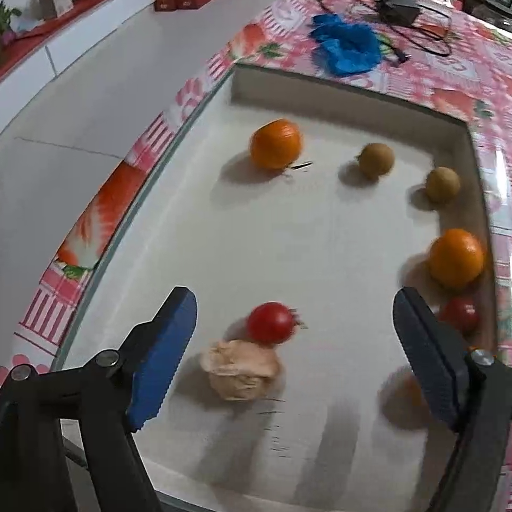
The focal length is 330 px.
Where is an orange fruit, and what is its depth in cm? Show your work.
Pixel: (276, 143)
Edge pixels: (251, 158), (301, 133)
Size in the image = √((301 − 251)² + (158 − 133)²) = 56 px
True size ≈ 3.6 cm
Distance from the camera = focal length × true size / size in the image = 330 × 3.6 / 56 = 21.2 cm
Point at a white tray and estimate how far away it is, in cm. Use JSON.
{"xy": [338, 452], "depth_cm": 12.7}
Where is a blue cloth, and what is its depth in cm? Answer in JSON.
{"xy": [350, 45], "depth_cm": 34.7}
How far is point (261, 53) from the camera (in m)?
0.329
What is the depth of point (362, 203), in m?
0.219
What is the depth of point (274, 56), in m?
0.333
